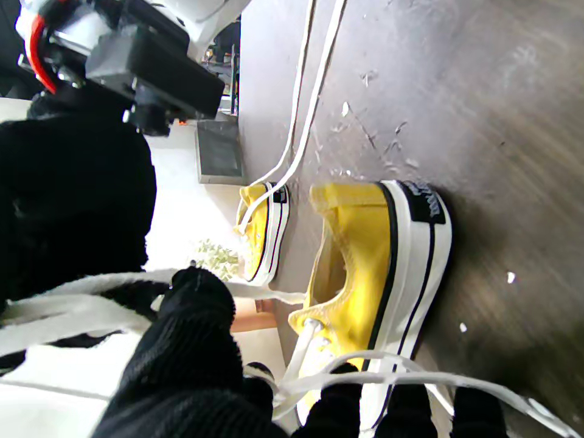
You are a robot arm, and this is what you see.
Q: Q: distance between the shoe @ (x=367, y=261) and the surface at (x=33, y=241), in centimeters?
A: 14.0cm
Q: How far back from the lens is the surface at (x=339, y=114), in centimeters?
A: 28.6cm
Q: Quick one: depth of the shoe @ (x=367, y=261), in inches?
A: 5.7in
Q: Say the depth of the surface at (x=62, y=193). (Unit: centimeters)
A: 14.7cm
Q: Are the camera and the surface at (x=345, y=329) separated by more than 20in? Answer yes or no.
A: No
